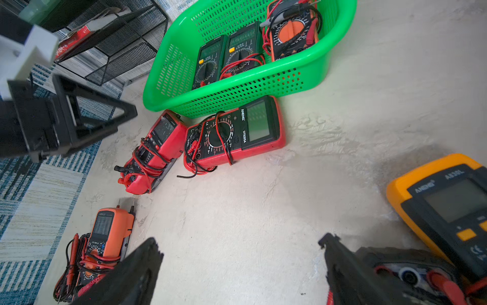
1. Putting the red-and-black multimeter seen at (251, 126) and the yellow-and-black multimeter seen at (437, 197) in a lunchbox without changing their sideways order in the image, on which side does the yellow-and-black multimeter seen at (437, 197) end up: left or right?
right
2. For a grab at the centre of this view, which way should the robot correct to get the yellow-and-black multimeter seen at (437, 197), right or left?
right
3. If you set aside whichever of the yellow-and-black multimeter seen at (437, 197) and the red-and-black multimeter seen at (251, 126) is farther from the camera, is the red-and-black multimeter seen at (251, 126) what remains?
no
